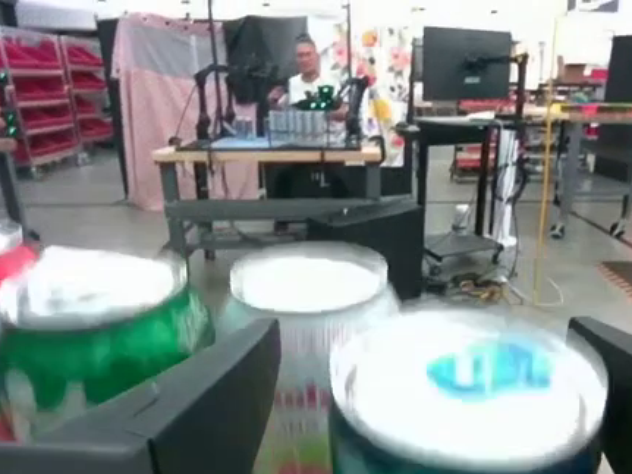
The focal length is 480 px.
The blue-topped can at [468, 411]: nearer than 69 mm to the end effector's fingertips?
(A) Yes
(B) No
A
